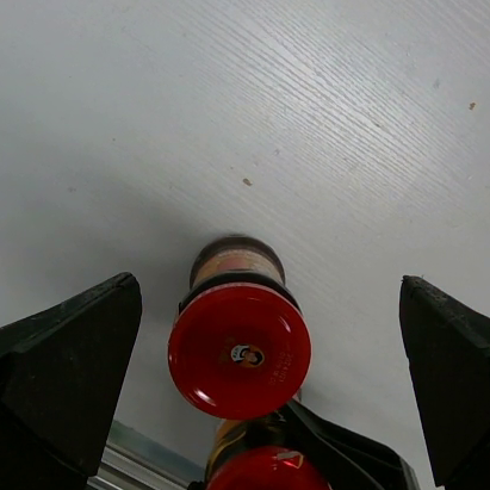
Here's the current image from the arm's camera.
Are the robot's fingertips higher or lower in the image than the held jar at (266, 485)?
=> higher
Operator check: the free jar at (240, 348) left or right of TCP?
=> left
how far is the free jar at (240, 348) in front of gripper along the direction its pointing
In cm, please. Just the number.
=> 1.3
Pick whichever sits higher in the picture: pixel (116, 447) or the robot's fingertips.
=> the robot's fingertips
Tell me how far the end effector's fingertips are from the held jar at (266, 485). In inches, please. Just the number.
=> 5.1
